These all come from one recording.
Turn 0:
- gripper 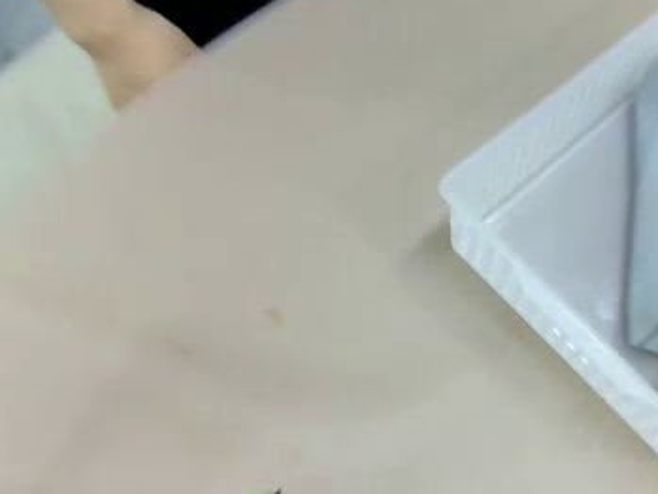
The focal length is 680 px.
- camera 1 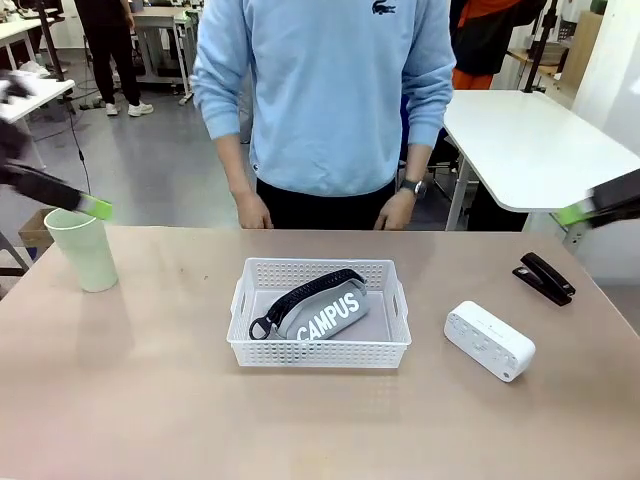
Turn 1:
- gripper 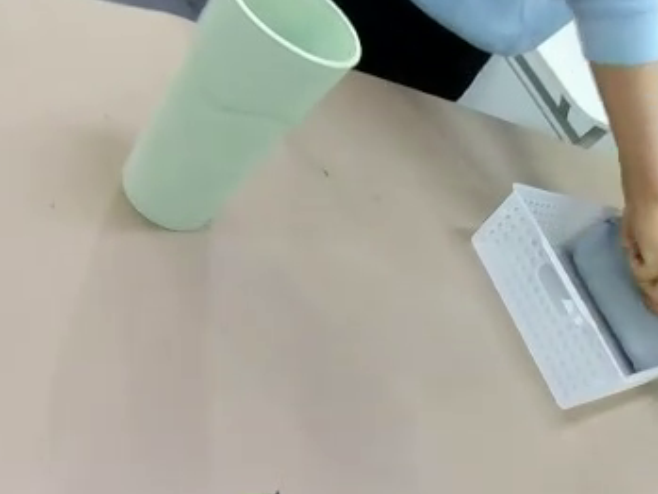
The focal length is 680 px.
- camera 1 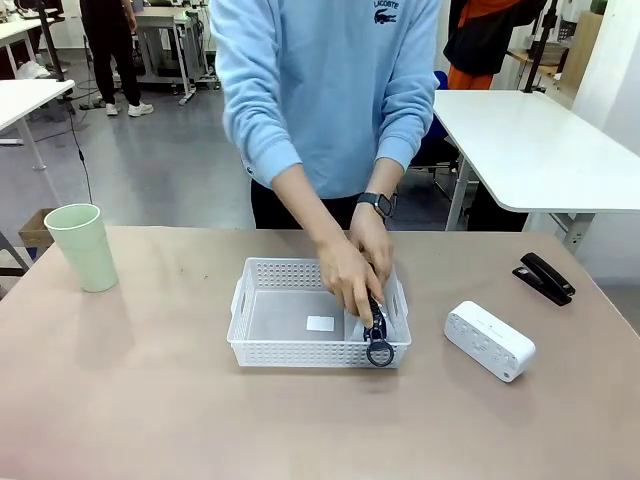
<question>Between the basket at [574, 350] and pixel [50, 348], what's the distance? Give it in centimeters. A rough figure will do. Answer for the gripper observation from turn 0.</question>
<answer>approx 35 cm</answer>
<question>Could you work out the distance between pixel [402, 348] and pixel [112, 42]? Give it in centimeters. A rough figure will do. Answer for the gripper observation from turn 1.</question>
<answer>roughly 33 cm</answer>
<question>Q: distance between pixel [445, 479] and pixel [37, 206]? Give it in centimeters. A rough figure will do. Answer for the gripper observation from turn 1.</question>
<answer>32 cm or so.</answer>
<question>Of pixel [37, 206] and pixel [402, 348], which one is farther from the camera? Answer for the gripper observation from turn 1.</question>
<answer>It's pixel [402, 348].</answer>
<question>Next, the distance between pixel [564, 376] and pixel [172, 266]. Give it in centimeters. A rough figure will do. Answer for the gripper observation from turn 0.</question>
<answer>Roughly 28 cm in a straight line.</answer>
